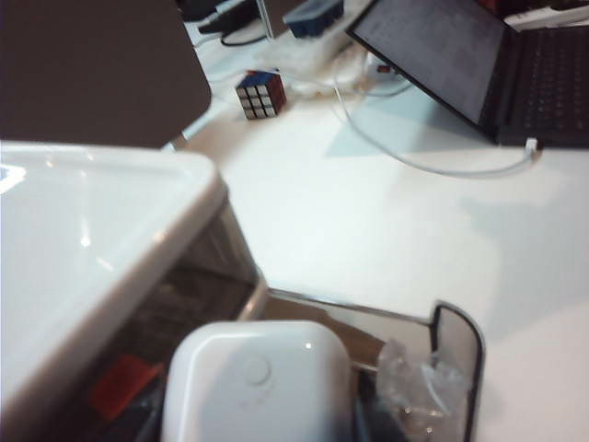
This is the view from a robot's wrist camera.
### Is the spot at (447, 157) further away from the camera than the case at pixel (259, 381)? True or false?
true

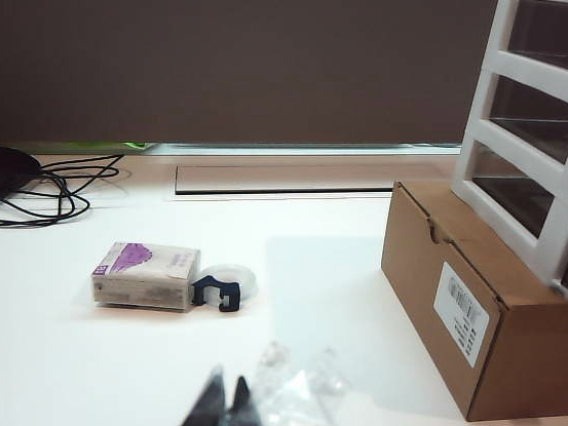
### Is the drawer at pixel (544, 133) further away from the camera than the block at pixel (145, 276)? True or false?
false

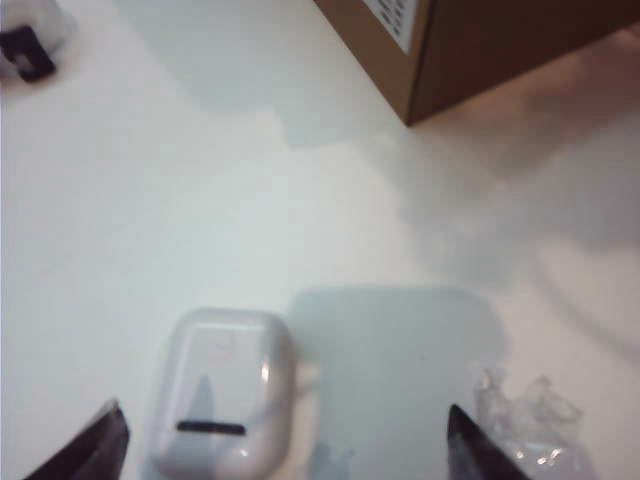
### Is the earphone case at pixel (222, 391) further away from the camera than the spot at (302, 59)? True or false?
false

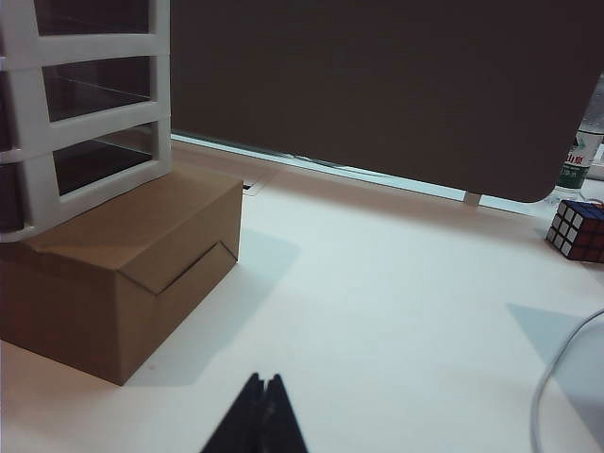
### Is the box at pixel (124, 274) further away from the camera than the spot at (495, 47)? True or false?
false

